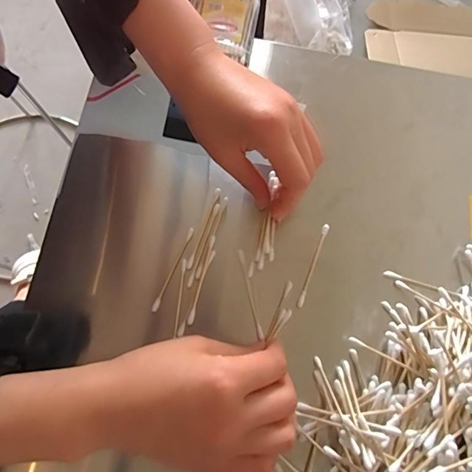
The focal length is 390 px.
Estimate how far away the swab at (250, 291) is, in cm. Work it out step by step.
Endpoints: (240, 249), (261, 341)
Actual span ≈ 7.5 cm
Span in the image = √((261 - 240)² + (341 - 249)²) = 94 px
Depth = focal length · actual span / span in the image = 390 · 7.5 / 94 = 31.1 cm
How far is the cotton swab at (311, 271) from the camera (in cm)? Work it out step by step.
Endpoints: (327, 223), (298, 308)
Actual span ≈ 7.3 cm
Span in the image = √((327 - 298)² + (308 - 223)²) = 90 px
Depth = focal length · actual span / span in the image = 390 · 7.3 / 90 = 31.6 cm
